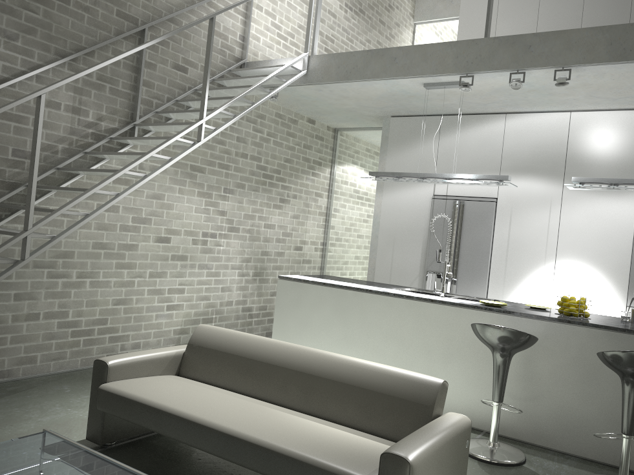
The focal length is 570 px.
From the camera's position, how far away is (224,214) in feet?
21.5

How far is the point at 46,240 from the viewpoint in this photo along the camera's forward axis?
15.6 ft

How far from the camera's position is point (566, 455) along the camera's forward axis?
4.16 metres

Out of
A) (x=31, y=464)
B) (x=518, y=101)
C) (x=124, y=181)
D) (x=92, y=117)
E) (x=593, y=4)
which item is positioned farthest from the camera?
(x=593, y=4)

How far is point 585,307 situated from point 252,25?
4.69m

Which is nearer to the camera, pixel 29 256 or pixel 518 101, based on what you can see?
pixel 29 256

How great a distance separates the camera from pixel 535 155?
623 cm

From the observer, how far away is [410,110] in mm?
6782

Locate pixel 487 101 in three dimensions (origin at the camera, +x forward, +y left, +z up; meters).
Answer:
(6.05, -1.80, 1.44)

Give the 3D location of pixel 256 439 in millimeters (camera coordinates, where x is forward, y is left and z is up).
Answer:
(2730, 289, -965)

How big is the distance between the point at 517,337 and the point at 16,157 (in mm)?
3961

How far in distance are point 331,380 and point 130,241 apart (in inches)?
117

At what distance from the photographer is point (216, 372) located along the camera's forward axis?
3717mm

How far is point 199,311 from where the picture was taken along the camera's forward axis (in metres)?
6.34

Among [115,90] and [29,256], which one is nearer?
[29,256]

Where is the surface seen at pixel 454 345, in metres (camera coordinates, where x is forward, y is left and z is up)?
(4.66, -1.11, -0.88)

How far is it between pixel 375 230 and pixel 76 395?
4.04 metres

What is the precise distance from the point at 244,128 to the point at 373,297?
279 cm

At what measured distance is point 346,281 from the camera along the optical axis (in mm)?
5803

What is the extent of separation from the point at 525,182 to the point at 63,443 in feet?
17.0

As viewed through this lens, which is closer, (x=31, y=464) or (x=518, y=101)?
(x=31, y=464)

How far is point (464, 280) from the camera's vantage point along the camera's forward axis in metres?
6.54

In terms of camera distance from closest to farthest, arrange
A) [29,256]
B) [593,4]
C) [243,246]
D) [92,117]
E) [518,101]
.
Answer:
[29,256] < [92,117] < [518,101] < [243,246] < [593,4]
